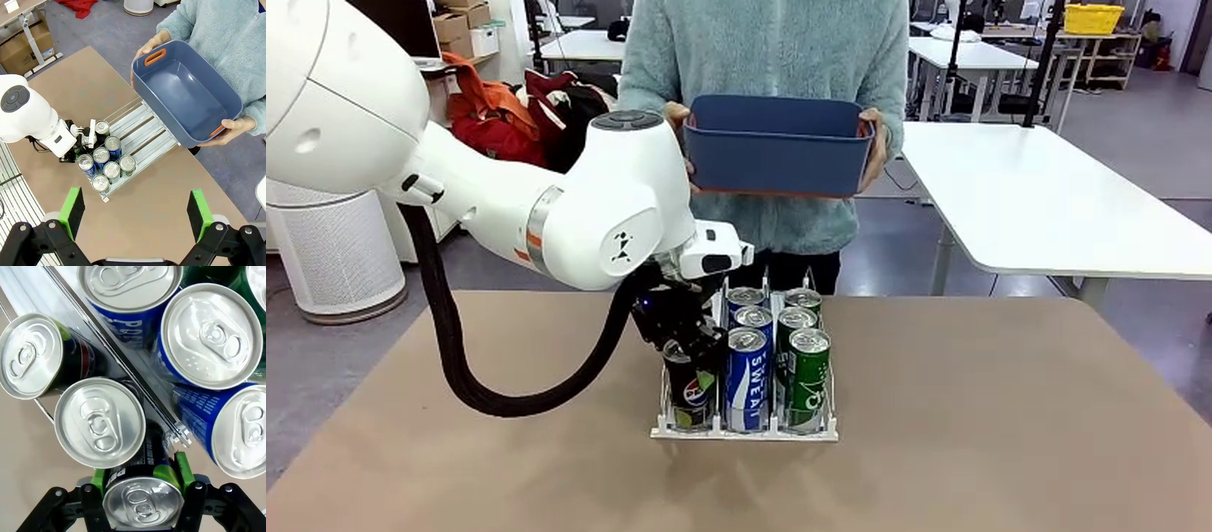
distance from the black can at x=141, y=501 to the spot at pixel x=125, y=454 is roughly 2.8 centimetres
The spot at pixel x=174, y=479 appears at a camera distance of 10.7 centimetres.
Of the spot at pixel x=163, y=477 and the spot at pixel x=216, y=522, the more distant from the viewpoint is the spot at pixel x=216, y=522.
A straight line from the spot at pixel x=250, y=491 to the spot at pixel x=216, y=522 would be 7.4 centimetres long.
